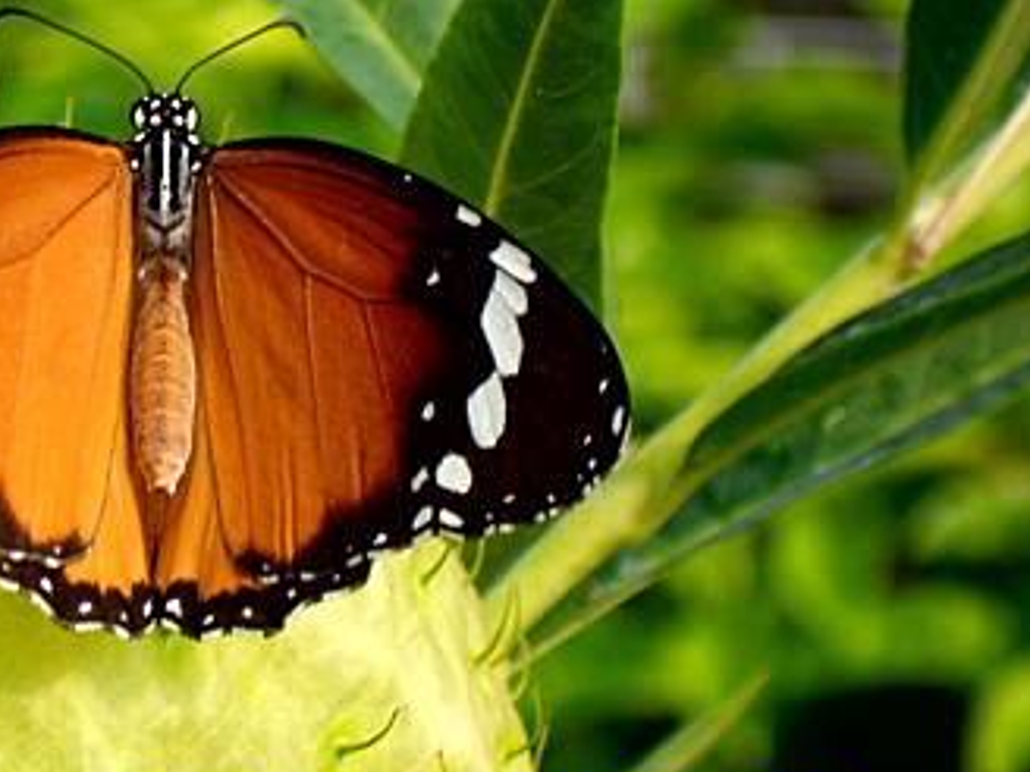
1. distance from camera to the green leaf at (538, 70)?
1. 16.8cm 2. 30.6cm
2
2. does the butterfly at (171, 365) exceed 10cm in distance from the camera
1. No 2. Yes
2
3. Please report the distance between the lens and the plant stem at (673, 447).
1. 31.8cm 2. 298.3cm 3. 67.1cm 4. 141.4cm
1
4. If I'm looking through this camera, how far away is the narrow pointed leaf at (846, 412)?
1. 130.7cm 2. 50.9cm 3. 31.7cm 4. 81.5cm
3
